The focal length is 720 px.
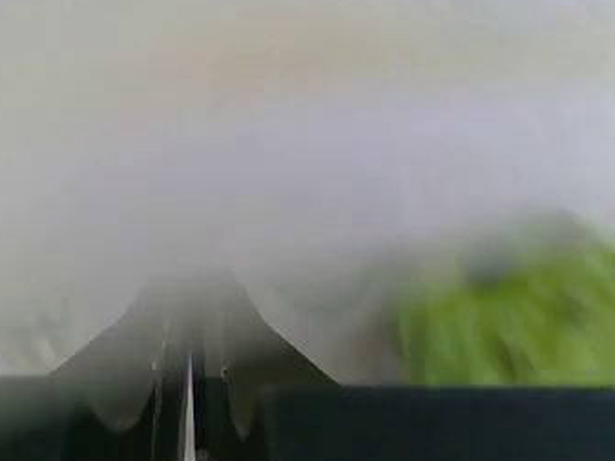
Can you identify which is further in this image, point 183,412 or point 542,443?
point 183,412

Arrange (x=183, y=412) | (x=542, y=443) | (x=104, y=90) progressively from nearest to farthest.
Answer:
(x=542, y=443) < (x=183, y=412) < (x=104, y=90)

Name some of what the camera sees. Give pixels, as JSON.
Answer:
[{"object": "blurred green fruit", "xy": [562, 314]}]

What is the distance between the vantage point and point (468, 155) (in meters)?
0.212

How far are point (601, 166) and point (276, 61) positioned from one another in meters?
0.099

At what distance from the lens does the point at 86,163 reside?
0.624 feet

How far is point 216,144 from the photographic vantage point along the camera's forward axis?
197mm

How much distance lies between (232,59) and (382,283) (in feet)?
0.255

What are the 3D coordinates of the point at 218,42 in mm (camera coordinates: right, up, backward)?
(-25, 52, -192)

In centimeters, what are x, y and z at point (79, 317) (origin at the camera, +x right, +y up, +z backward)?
(-6.5, -2.5, -19.9)

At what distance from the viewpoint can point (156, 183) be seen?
0.640 ft

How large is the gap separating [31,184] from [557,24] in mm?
155

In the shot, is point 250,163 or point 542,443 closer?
point 542,443

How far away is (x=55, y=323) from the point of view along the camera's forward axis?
0.197 metres

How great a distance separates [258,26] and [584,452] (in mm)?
174

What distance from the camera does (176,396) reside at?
0.081m

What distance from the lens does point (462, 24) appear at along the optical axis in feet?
0.677

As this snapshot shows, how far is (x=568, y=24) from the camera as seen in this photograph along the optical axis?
212 mm
